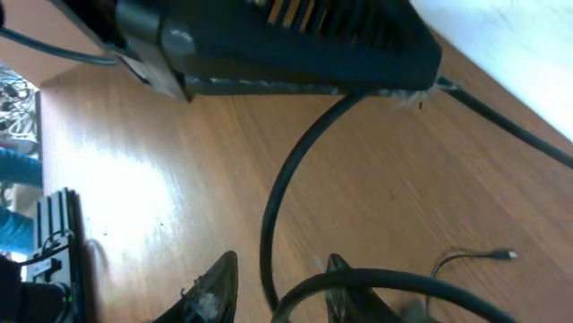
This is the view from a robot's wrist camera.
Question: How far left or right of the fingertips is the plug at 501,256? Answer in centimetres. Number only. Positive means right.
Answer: +27.5

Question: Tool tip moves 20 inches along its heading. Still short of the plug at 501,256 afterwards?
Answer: no

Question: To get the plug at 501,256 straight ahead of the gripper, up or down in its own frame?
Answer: down

